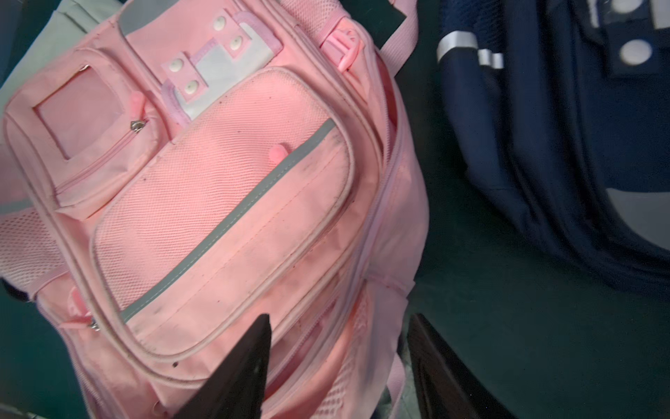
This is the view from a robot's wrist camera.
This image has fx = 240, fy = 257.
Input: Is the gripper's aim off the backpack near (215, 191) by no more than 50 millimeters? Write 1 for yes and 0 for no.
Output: 0
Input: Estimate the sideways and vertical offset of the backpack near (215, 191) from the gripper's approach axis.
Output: 8.6 centimeters left, 2.1 centimeters up.
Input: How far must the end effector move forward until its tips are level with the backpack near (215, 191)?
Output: 9.0 centimeters.
